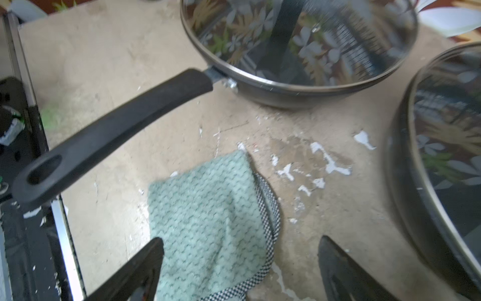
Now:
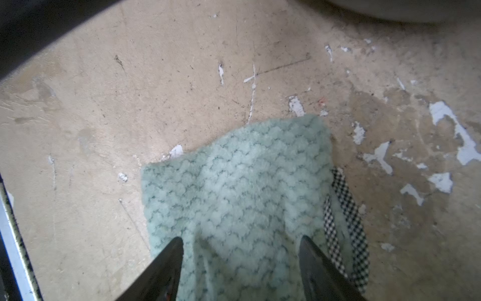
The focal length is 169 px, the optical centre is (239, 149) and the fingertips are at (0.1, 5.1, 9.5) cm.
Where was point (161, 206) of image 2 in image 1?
[159, 204]
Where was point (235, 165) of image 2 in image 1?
[204, 180]
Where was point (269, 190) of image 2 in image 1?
[221, 189]
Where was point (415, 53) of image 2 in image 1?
[301, 118]
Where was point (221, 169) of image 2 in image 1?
[197, 183]
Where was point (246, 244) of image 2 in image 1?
[210, 215]
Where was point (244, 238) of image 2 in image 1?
[208, 213]
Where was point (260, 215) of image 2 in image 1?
[216, 201]
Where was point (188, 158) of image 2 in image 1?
[176, 178]
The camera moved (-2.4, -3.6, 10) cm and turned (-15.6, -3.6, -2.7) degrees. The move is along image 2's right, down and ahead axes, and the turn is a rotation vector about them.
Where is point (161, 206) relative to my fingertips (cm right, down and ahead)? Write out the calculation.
Same point in image 1: (159, 204)
Lens distortion: small
Corrected for the turn = (159, 204) rotated by (15.6, 3.6, 2.7) degrees = (174, 152)
Disparity in y = 152 - 206 = -54 px
Pixels from centre = 152 - 149 = 3 px
Depth = (focal length × move down - pixels from centre × move ahead) / disparity = (169 × (-3.6) - 3 × 10) / (-54) = (-608.4 - 30) / (-54) = -638.4 / (-54) = 11.8 cm
Right of the camera ≈ -5.4 cm
Down from the camera ≈ 3.7 cm
Offset = (right, down, depth) - fingertips = (-5.4, 3.7, 11.8) - (0.1, 5.1, 9.5) = (-5.5, -1.4, 2.3) cm
Would closing now pinch that exact spot? no
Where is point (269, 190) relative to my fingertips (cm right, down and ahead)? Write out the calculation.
Same point in image 1: (221, 189)
Lens distortion: small, but non-square pixels can throw off triangulation
Depth ≈ 10.7 cm
Right of the camera ≈ 1.9 cm
Down from the camera ≈ 2.4 cm
Offset = (right, down, depth) - fingertips = (1.9, 2.4, 10.7) - (0.1, 5.1, 9.5) = (1.8, -2.7, 1.2) cm
Would closing now pinch that exact spot? no
